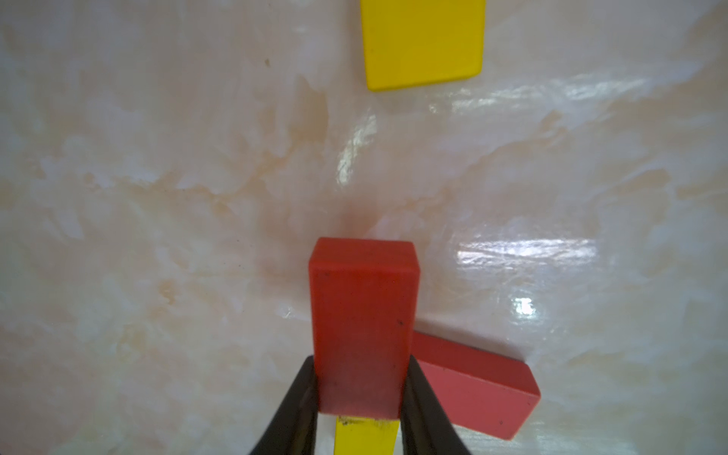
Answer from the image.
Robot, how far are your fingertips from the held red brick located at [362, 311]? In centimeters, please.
3.6 centimetres
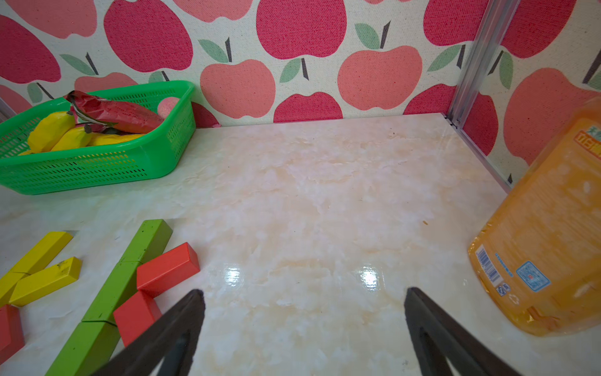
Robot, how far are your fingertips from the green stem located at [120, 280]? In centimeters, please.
27.3 centimetres
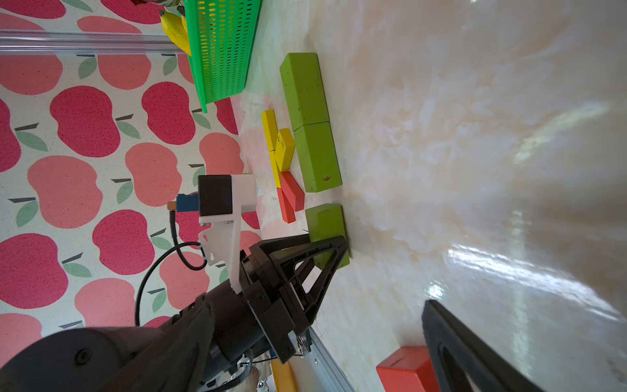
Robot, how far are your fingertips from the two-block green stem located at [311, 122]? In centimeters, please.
15.8 centimetres
